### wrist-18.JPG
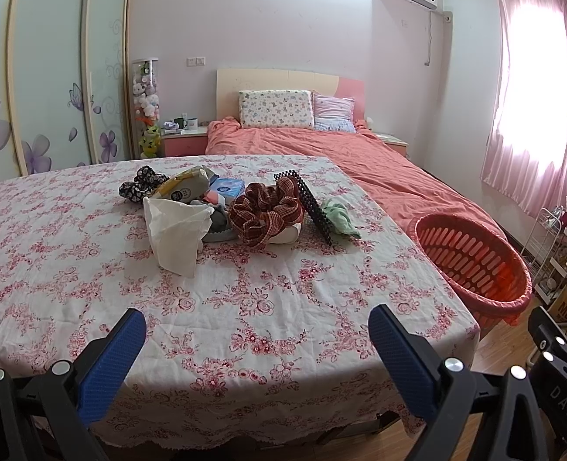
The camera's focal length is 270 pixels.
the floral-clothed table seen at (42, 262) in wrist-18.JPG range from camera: 25 cm
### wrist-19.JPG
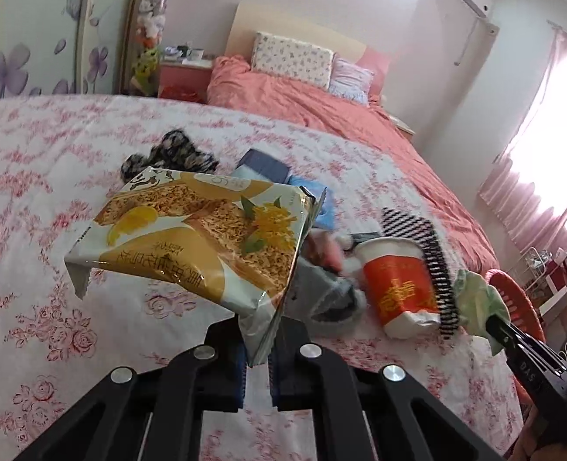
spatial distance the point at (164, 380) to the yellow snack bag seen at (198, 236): 5 cm
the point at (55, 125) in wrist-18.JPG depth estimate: 103 cm
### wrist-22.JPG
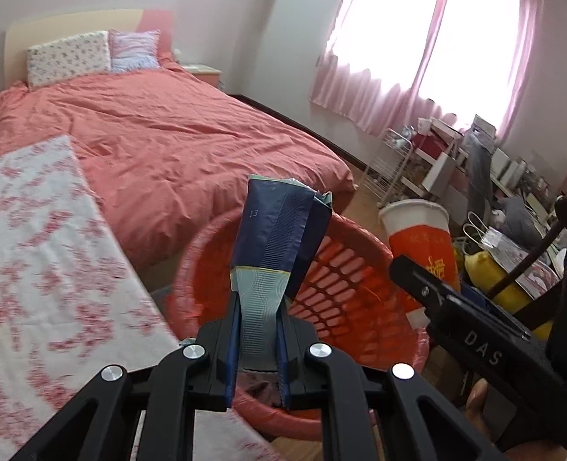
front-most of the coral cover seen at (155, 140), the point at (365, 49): the coral cover seen at (155, 140)
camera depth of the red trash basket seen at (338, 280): 40 cm
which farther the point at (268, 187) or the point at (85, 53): the point at (85, 53)
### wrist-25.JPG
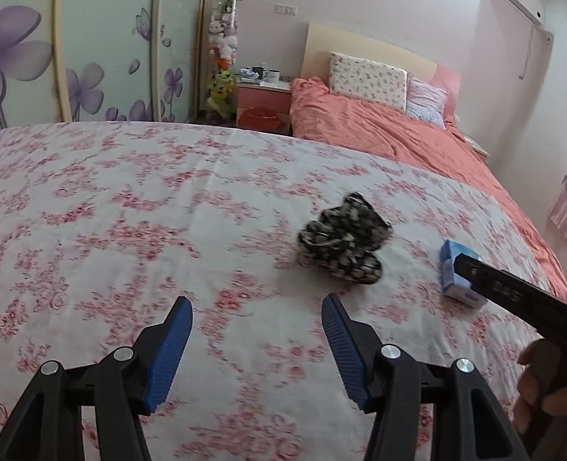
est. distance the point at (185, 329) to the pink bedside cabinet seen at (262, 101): 205 cm
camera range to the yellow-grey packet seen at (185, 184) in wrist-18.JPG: 33 cm
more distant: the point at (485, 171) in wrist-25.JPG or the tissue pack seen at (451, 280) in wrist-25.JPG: the point at (485, 171) in wrist-25.JPG
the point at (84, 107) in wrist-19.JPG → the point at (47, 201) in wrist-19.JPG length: 23 cm
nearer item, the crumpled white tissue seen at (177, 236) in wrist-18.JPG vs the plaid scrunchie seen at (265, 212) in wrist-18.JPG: the crumpled white tissue
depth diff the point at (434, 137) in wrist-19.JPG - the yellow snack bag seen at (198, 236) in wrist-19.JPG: 277 cm
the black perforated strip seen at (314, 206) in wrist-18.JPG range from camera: 36 cm
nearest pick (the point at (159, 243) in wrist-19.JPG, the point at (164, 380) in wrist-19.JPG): the point at (164, 380) in wrist-19.JPG
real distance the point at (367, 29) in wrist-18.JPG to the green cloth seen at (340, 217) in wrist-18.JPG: 293 cm
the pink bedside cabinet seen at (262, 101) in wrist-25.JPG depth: 188 cm
